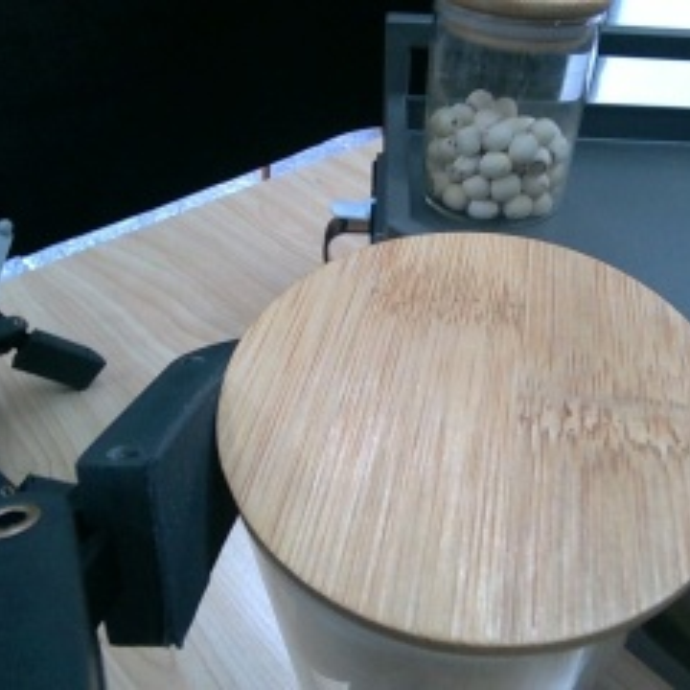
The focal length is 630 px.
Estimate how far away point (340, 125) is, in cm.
153.2
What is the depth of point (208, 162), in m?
1.316
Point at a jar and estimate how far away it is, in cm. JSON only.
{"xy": [516, 47], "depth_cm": 21.4}
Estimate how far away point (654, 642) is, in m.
0.206
